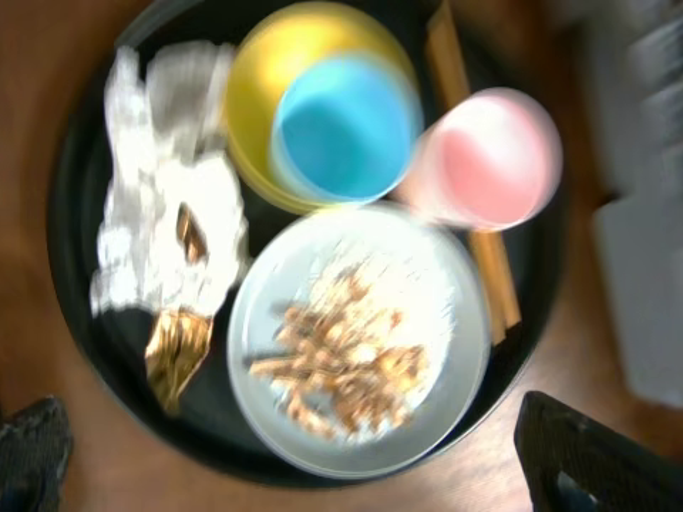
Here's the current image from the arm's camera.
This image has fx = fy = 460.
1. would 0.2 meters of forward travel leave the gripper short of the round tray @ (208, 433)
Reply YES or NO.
NO
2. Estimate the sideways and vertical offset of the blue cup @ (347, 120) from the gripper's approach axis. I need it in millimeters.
Go 32 millimeters right and 21 millimeters up.
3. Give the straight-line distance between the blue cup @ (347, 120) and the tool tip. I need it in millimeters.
Around 233 millimeters to the blue cup @ (347, 120).
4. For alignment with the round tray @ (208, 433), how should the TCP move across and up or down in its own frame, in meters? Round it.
You'd move 0.06 meters left and 0.17 meters down.
